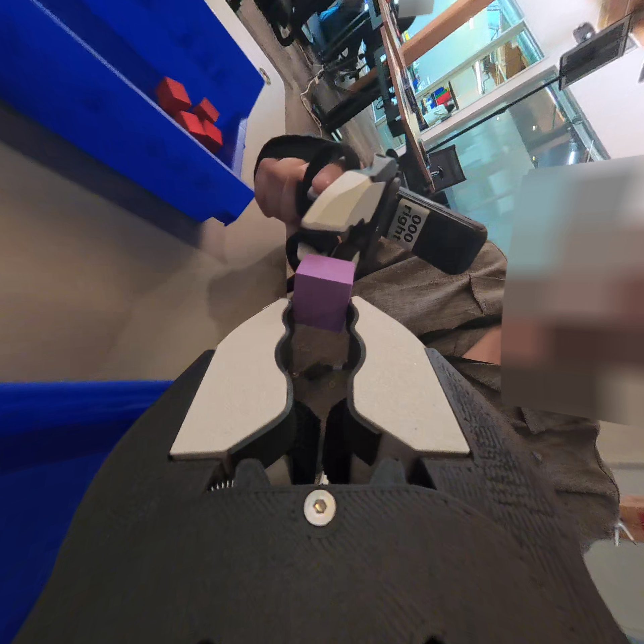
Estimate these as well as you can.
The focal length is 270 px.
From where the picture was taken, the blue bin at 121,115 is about 22 cm away.
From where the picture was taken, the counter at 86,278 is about 24 cm away.
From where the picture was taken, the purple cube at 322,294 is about 12 cm away.
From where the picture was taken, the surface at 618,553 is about 235 cm away.
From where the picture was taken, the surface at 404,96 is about 211 cm away.
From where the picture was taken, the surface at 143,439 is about 7 cm away.
